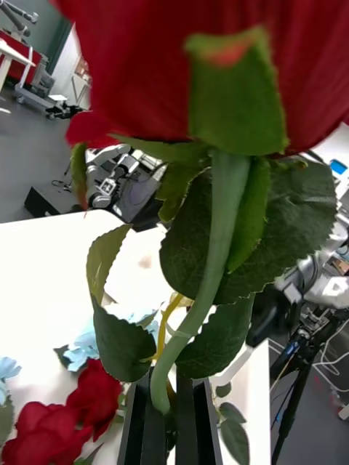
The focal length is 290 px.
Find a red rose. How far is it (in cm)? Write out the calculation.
Position in the image: (96, 396)
Opposite edges: (76, 389), (116, 410)
Apparent size = sqrt((116 - 76)^2 + (410 - 389)^2) = 45 px
True size: about 5.9 cm
Depth = focal length * true size / apparent size = 290 * 5.9 / 45 = 38.0 cm
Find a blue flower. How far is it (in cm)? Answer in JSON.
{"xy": [12, 370], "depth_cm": 33.6}
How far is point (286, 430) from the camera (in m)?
1.29
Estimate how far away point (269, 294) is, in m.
0.32
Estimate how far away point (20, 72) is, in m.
5.11
